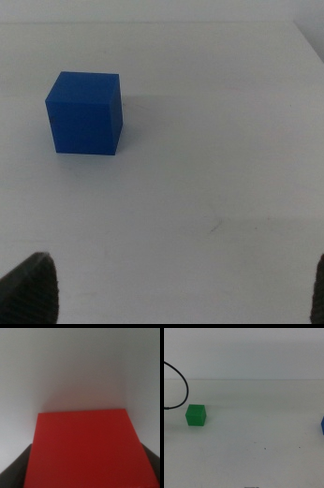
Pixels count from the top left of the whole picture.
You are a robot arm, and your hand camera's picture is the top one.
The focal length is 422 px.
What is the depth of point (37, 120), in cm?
41.2
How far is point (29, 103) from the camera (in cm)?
43.5
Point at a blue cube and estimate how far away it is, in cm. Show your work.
Pixel: (83, 111)
Edges: (81, 153), (85, 73)
Size in the image = √((85 - 81)² + (153 - 73)²) = 80 px
Real size ≈ 7.0 cm
Distance = focal length × real size / size in the image = 422 × 7.0 / 80 = 36.9 cm
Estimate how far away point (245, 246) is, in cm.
28.7
